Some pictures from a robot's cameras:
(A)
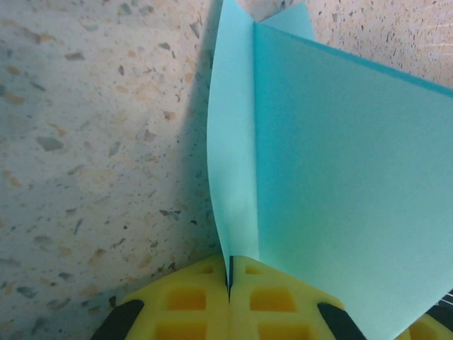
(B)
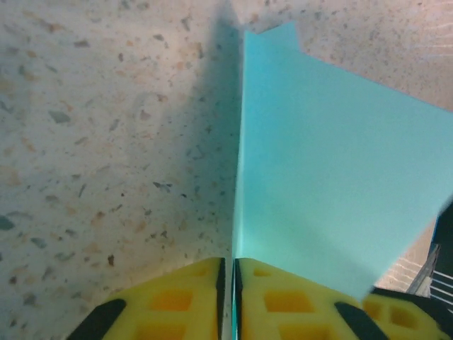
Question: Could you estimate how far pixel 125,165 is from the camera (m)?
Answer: 0.077 m

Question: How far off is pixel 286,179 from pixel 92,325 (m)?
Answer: 0.071 m

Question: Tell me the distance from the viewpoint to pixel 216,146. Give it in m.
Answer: 0.099 m

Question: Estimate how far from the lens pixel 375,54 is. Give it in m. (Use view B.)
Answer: 0.174 m

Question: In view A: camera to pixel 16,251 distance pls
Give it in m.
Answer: 0.053 m

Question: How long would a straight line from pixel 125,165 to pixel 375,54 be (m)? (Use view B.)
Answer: 0.172 m

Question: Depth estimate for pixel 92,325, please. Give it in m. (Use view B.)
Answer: 0.054 m

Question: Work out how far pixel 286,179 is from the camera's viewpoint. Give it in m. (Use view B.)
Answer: 0.099 m

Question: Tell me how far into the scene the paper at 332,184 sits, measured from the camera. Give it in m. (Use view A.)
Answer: 0.078 m

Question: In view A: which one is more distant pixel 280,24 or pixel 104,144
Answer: pixel 280,24

